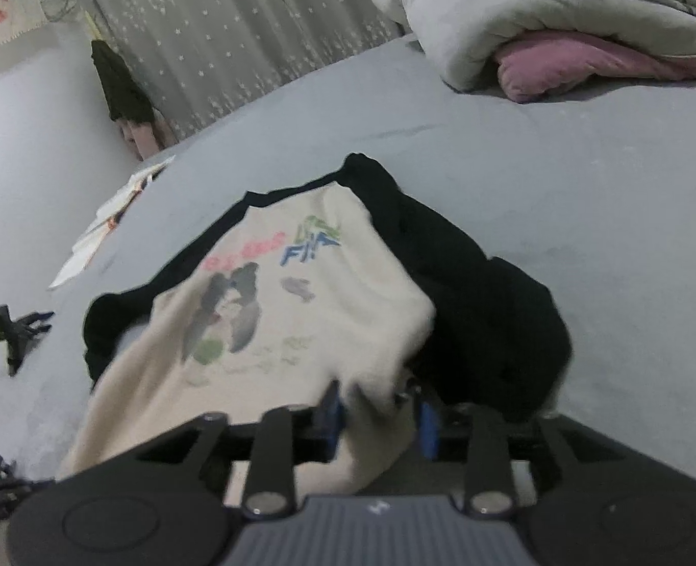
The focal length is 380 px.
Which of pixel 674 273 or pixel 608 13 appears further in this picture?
pixel 608 13

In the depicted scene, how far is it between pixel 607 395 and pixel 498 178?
0.240 meters

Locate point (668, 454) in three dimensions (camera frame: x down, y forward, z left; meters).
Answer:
(0.076, 0.110, -0.142)

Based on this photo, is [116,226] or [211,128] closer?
[116,226]

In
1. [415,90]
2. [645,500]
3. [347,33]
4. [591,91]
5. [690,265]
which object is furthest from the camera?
[347,33]

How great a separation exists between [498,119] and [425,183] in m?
0.203

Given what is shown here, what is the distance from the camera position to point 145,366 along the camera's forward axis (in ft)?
0.716

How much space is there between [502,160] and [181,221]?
1.368 ft

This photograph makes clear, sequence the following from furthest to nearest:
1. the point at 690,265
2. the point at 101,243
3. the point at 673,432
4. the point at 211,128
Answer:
1. the point at 211,128
2. the point at 101,243
3. the point at 690,265
4. the point at 673,432

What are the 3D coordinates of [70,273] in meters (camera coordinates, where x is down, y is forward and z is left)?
(-0.023, 0.539, 0.494)

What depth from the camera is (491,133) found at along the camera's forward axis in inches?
16.53

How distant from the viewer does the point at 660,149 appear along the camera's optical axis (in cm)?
29.2

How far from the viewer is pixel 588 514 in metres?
0.043

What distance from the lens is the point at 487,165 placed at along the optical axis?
358 mm

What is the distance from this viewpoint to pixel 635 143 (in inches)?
12.33

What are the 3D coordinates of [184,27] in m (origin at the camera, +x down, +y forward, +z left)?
(-1.586, 1.803, 1.046)

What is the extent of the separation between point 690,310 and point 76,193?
222.2 cm

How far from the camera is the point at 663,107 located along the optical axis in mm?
319

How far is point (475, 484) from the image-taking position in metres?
0.058

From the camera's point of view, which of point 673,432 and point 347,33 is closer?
point 673,432

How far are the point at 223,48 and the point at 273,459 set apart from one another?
2574 millimetres

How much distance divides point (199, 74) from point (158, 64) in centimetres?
28.8

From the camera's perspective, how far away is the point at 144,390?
21.1 centimetres
